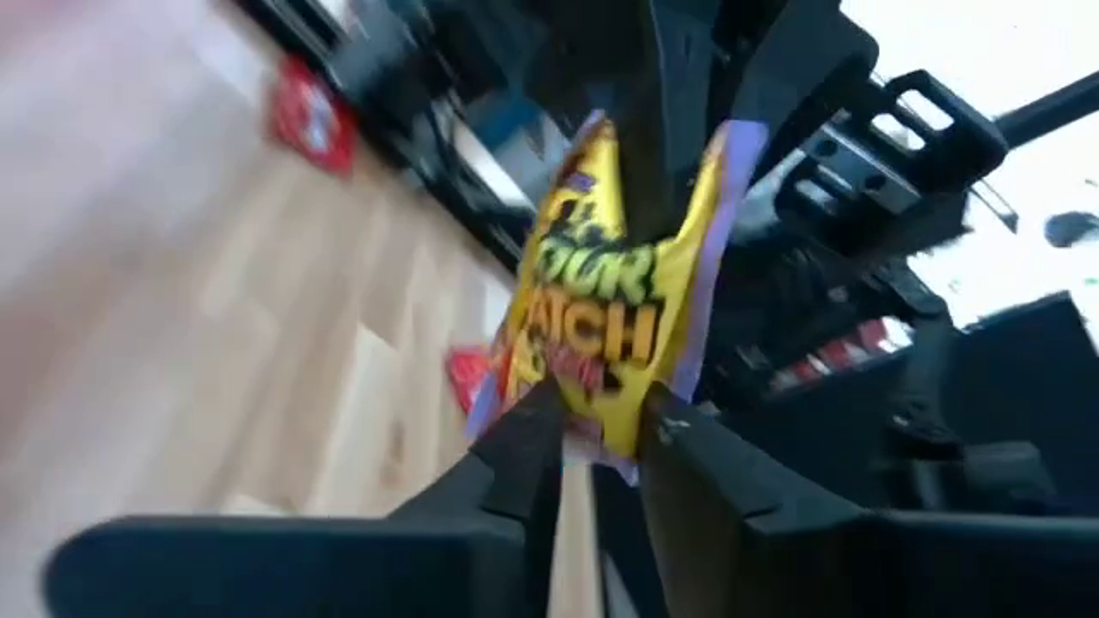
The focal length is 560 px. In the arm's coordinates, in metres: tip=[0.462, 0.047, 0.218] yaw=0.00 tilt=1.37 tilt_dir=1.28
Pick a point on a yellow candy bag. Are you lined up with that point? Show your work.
Yellow candy bag: pixel (605, 325)
Spot straight below the gripper: (604, 410)
Error right in the image ≈ -0.014 m
Error up in the image ≈ 0.006 m
Image right, in the arm's axes = (cos(yaw), sin(yaw)) = (cos(0.00), sin(0.00)) = (1.000, 0.000)
Image up, in the arm's axes = (-sin(yaw), cos(yaw)) = (0.000, 1.000)
Move = error right × image right + error up × image up = -0.014 × (1.000, 0.000) + 0.006 × (0.000, 1.000) = (-0.014, 0.006) m
Target = tip + move = (0.462, 0.047) + (-0.014, 0.006) = (0.448, 0.053) m
Length of the move = √((-0.014)² + 0.006²) = 0.015 m
Lined up (within 0.02 m)? 0.015 < 0.02, so yes
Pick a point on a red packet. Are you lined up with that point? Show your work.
Red packet: pixel (311, 114)
Spot straight below the gripper: (604, 410)
Error right in the image ≈ -0.059 m
Error up in the image ≈ 0.361 m
Image right, in the arm's axes = (cos(yaw), sin(yaw)) = (cos(0.00), sin(0.00)) = (1.000, 0.000)
Image up, in the arm's axes = (-sin(yaw), cos(yaw)) = (0.000, 1.000)
Move = error right × image right + error up × image up = -0.059 × (1.000, 0.000) + 0.361 × (0.000, 1.000) = (-0.059, 0.361) m
Target = tip + move = (0.462, 0.047) + (-0.059, 0.361) = (0.403, 0.408) m
Length of the move = √((-0.059)² + 0.361²) = 0.366 m
Lined up (within 0.02 m)? 0.366 ≥ 0.02, so no
